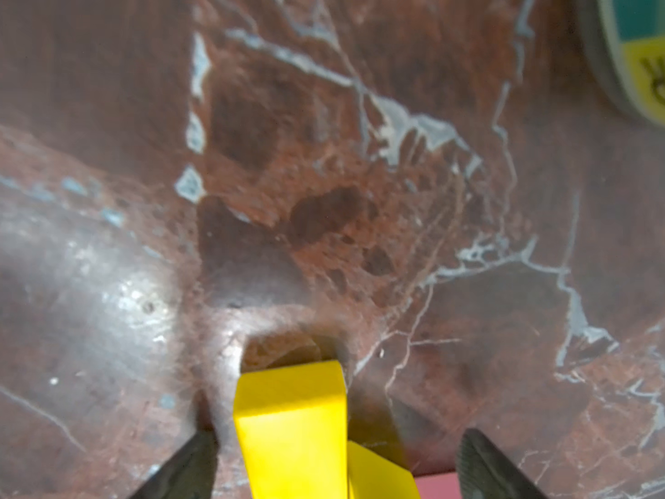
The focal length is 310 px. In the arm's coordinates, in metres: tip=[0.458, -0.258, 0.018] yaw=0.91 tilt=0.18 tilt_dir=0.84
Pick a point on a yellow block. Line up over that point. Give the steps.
Yellow block: pixel (294, 450)
Going straight down, the gripper lands at: (337, 446)
Error right in the picture ≈ -0.013 m
Error up in the picture ≈ 0.010 m
Picture right, in the arm's axes = (cos(yaw), sin(yaw)) = (cos(0.91), sin(0.91)) = (0.614, 0.790)
Picture up, in the arm's axes = (-sin(yaw), cos(yaw)) = (-0.790, 0.614)
Move = error right · picture right + error up · picture up = -0.013 · (0.614, 0.790) + 0.010 · (-0.790, 0.614) = (-0.016, -0.004) m
New position = tip + move = (0.458, -0.258) + (-0.016, -0.004) = (0.442, -0.262) m
Length of the move = √((-0.016)² + (-0.004)²) = 0.016 m
Lined up already (within 0.02 m)? 0.016 < 0.02, so yes
